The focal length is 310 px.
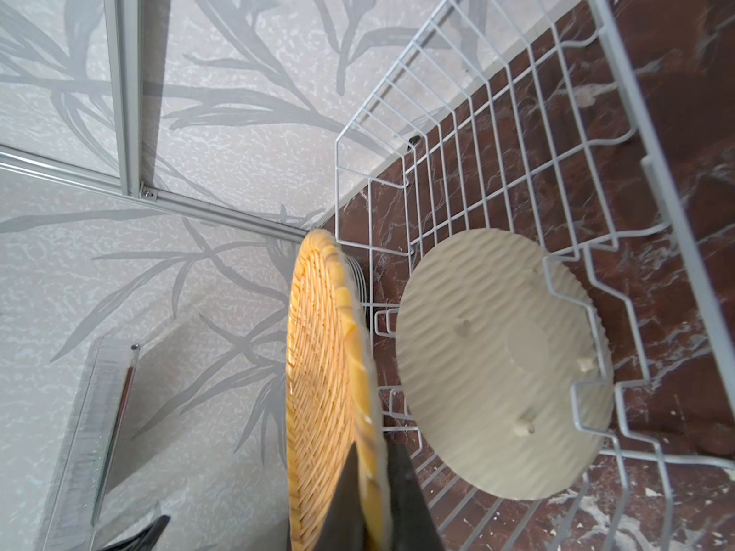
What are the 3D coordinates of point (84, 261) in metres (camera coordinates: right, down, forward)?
(-0.572, -0.026, 0.641)

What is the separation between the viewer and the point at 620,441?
23.0cm

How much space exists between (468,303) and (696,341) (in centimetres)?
15.6

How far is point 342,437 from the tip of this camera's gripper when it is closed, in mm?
48

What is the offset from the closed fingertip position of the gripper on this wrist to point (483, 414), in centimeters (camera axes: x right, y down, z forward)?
(7.1, 3.1, 10.0)

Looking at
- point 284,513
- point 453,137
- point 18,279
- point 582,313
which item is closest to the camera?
point 582,313

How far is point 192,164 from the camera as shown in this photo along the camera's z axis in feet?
2.078

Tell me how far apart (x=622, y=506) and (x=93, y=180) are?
3.060 ft

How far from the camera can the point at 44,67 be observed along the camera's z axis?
1.464ft

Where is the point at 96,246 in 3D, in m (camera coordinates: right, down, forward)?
(-0.562, -0.056, 0.656)

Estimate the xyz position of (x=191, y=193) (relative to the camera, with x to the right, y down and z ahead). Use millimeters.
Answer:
(-407, -177, 731)

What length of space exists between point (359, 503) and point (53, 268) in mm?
816

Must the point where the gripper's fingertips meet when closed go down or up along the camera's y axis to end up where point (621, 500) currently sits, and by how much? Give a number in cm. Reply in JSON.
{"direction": "down", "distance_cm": 10.1}

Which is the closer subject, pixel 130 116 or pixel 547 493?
pixel 547 493

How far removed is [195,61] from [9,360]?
58.4 centimetres

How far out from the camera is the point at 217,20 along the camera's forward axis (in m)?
0.384

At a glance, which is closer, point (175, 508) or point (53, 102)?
point (53, 102)

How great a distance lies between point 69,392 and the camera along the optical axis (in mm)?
589

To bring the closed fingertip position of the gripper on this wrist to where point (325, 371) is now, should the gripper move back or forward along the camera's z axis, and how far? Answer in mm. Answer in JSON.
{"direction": "forward", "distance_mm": 67}

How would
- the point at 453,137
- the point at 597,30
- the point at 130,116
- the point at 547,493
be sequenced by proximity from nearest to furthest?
the point at 547,493 < the point at 597,30 < the point at 453,137 < the point at 130,116

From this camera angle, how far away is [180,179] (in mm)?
681

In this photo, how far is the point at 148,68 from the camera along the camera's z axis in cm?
44.3

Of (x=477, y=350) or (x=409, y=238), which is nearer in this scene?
(x=477, y=350)

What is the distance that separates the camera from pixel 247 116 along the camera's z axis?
0.522m

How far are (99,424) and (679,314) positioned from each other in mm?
750

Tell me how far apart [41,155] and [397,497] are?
878mm

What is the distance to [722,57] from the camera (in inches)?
8.56
